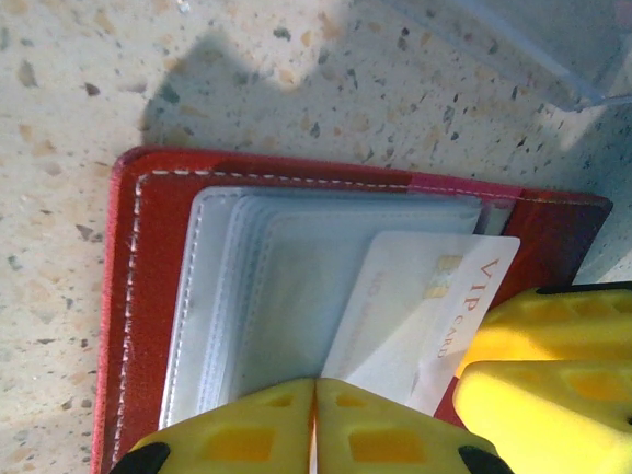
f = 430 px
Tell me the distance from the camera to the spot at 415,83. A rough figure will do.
8 cm
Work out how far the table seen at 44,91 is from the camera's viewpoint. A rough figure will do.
5 cm
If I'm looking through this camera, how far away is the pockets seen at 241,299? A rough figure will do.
7 cm
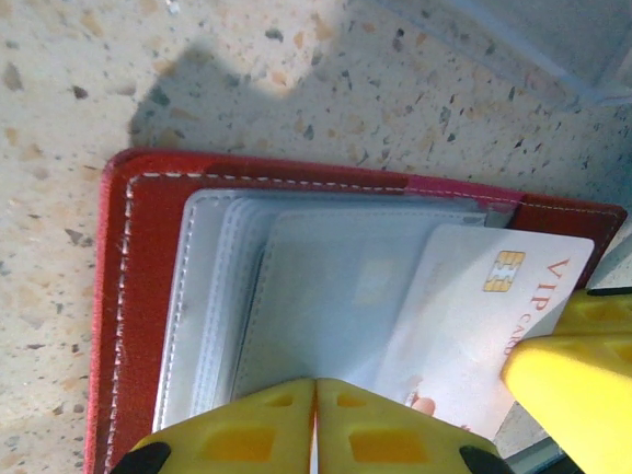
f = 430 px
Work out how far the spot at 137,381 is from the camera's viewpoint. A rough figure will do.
7 cm
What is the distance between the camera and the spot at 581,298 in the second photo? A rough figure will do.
14 cm
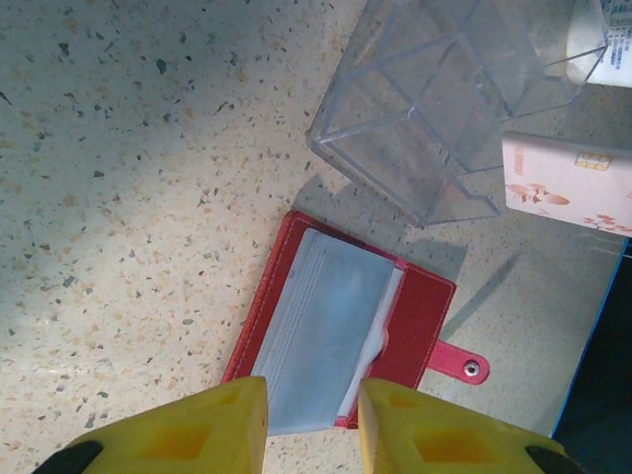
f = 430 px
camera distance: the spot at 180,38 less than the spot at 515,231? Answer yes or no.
yes
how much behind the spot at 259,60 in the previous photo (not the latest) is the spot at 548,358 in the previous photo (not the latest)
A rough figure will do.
5 cm
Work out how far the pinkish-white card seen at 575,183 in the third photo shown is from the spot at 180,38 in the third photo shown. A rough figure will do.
15 cm
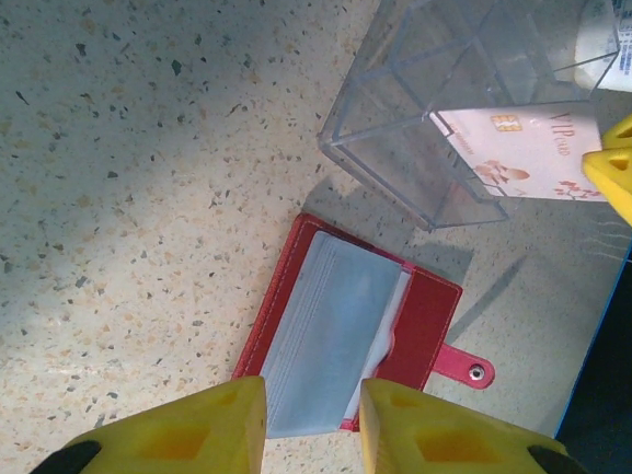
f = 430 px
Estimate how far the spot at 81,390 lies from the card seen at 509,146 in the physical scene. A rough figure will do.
18 cm
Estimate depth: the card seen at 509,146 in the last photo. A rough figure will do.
17 cm
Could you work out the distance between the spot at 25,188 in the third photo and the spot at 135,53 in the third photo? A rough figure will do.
5 cm
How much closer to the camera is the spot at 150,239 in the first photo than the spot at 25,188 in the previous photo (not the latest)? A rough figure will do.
5 cm
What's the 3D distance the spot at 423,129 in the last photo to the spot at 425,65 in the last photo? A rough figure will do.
3 cm
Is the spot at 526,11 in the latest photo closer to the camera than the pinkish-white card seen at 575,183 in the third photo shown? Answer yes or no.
no
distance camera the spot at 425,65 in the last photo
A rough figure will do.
22 cm
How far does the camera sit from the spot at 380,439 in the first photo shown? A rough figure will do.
7 cm
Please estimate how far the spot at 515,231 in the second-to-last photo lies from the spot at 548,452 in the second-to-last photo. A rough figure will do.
33 cm
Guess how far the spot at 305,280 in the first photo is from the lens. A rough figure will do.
8 cm
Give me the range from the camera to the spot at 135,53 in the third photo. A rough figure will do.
13 cm
